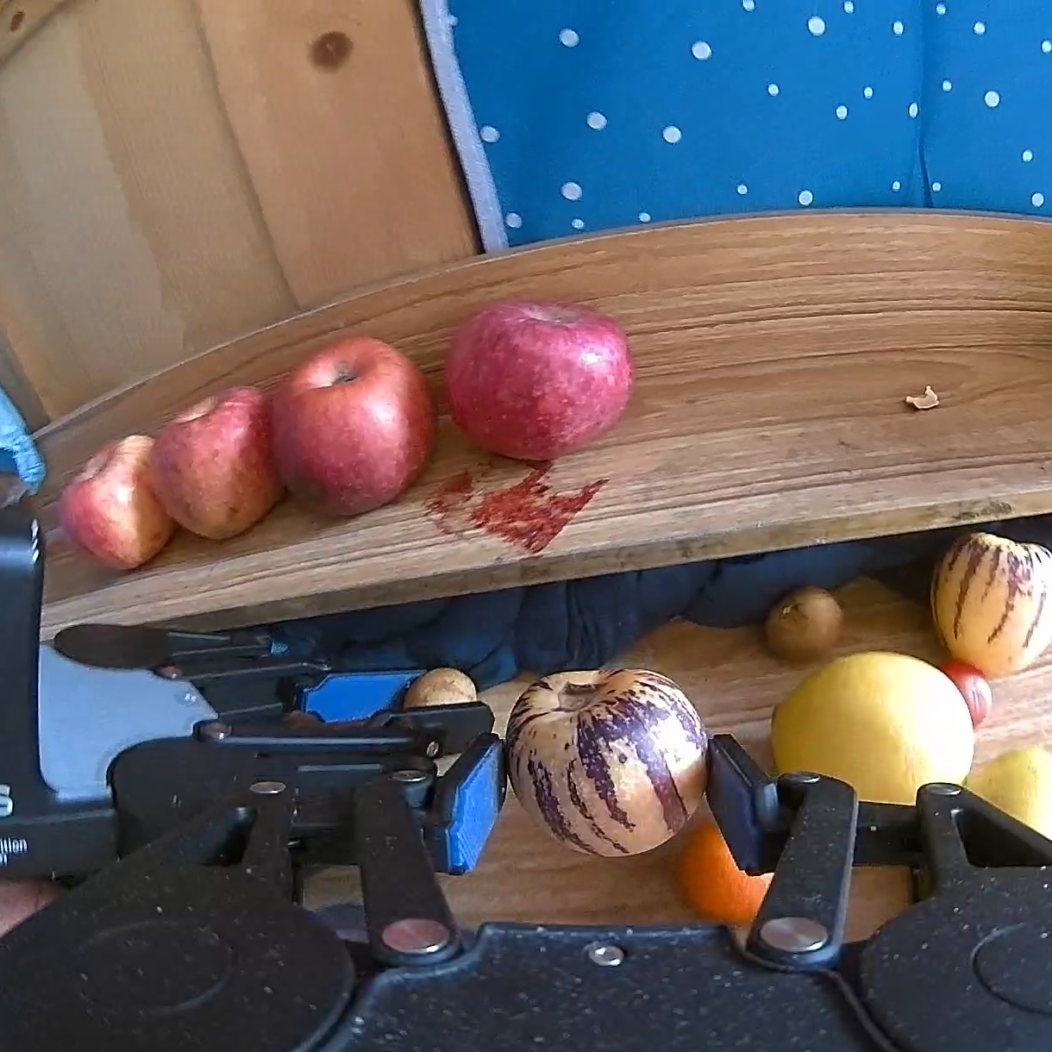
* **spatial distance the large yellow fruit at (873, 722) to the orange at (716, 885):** 63 mm.
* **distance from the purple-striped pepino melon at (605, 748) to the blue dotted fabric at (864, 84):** 263 mm.
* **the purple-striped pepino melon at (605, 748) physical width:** 43 mm.
